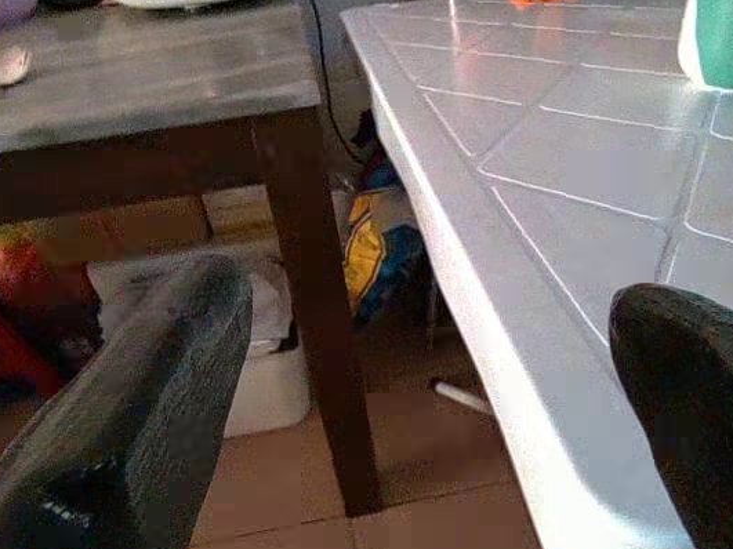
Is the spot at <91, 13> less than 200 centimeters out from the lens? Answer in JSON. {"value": true}
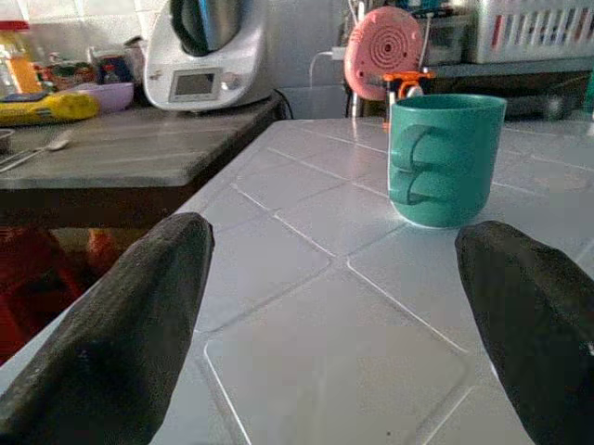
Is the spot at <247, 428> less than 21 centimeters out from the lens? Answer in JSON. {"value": true}
